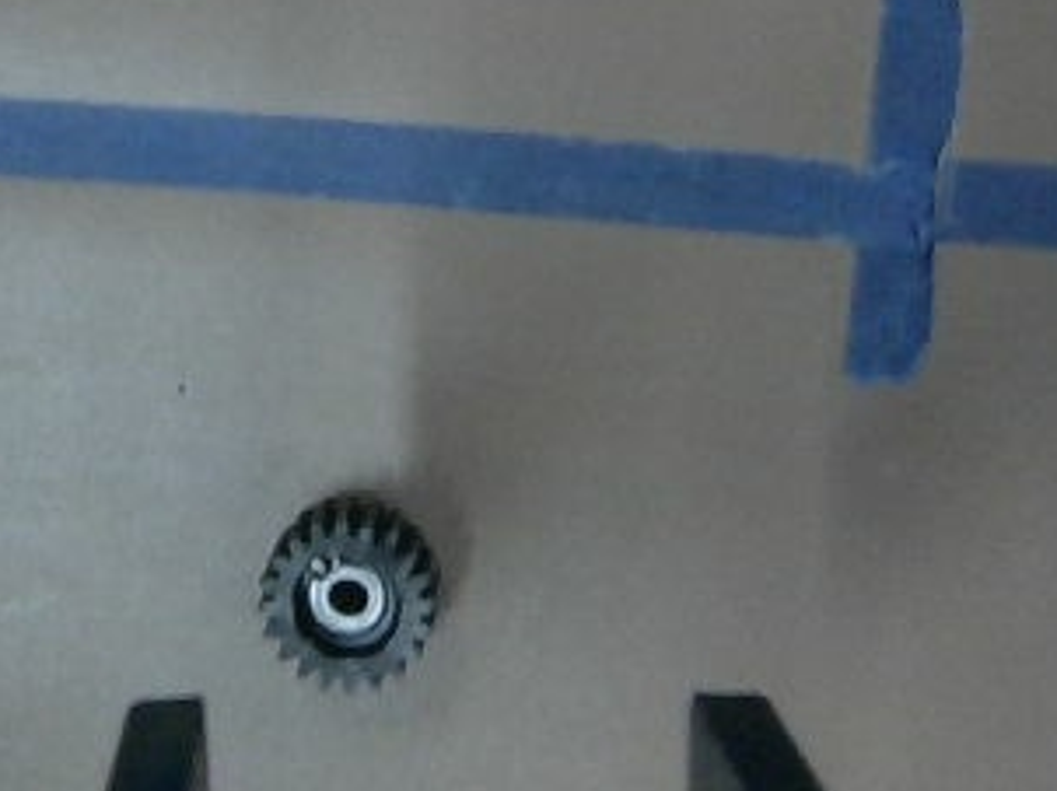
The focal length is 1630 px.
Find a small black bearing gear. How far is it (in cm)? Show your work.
Position in the image: (355, 586)
Edges: (350, 498), (350, 684)
Apparent size = 684 − 498 = 186 px
Physical size ≈ 2.5 cm
Distance from the camera = focal length × physical size ÷ apparent size = 1630 × 2.5 ÷ 186 = 21.9 cm
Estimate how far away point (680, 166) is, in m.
0.203
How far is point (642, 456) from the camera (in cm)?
20.7
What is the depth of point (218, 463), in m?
0.213
